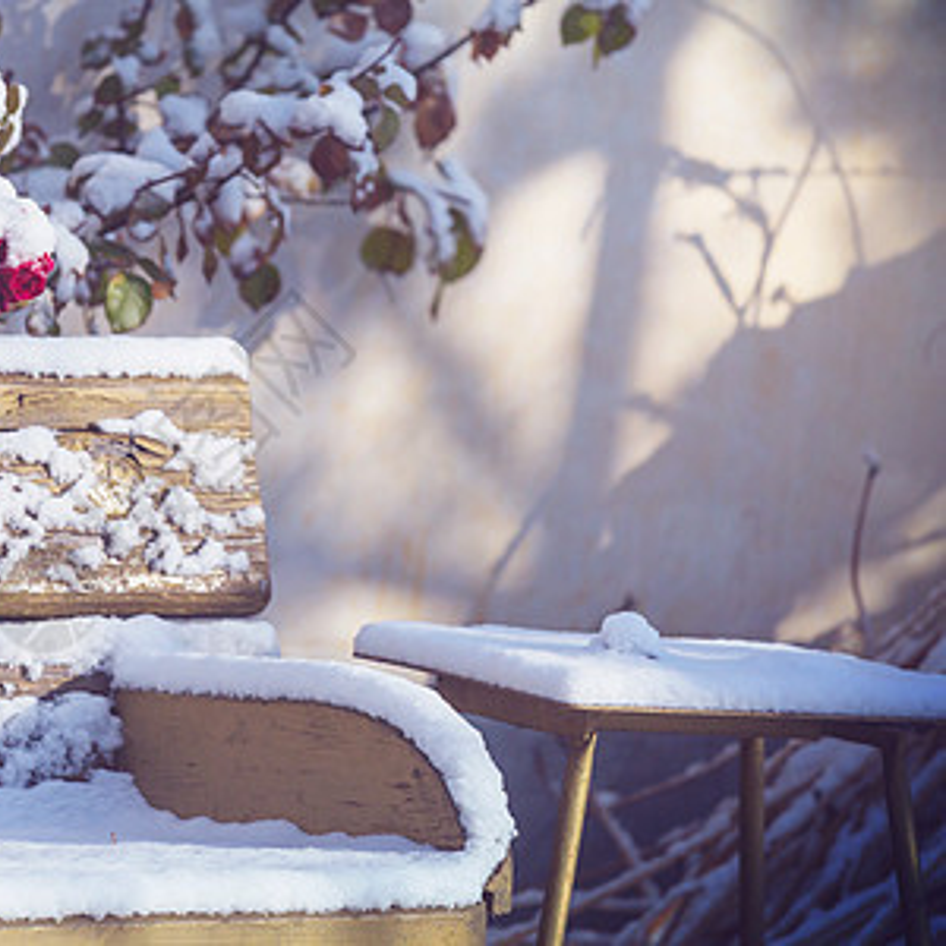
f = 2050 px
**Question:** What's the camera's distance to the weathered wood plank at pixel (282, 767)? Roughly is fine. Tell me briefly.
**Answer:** The camera sees the weathered wood plank at pixel (282, 767) at a depth of 169 centimetres.

